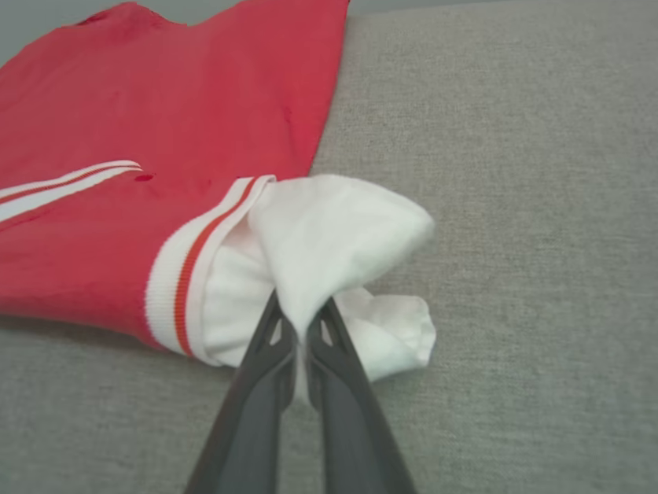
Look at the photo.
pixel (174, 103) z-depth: 23.4 cm
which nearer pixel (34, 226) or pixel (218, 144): Pixel (34, 226)
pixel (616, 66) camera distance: 22.9 cm
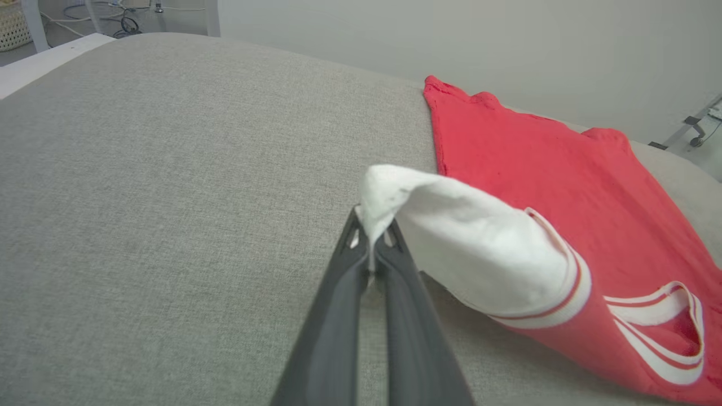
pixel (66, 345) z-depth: 12.6 cm
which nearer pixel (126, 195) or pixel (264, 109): Pixel (126, 195)
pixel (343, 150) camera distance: 25.2 cm
